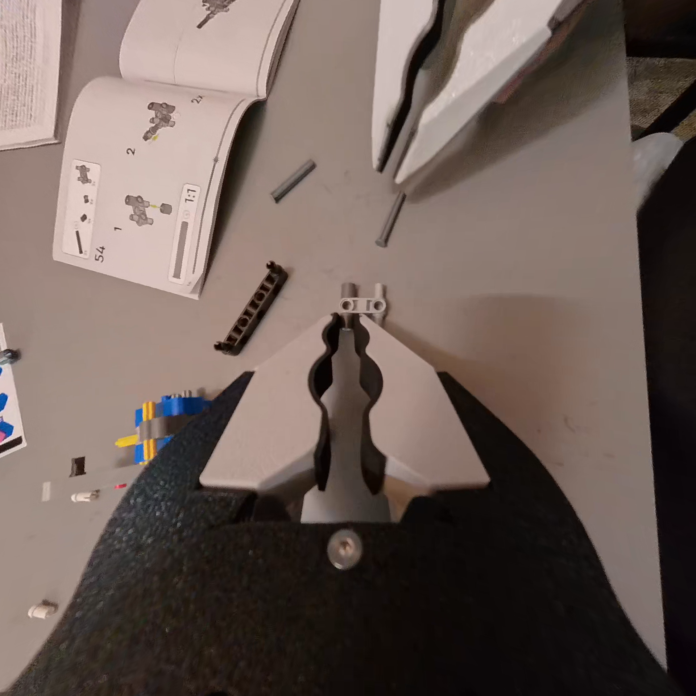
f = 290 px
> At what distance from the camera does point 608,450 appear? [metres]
0.132 metres
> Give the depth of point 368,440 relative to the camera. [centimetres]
7.4 centimetres
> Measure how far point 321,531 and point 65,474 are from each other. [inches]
7.6 inches
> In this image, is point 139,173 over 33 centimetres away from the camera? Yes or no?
No
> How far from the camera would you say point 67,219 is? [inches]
7.0 inches
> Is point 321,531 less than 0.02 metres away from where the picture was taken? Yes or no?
No
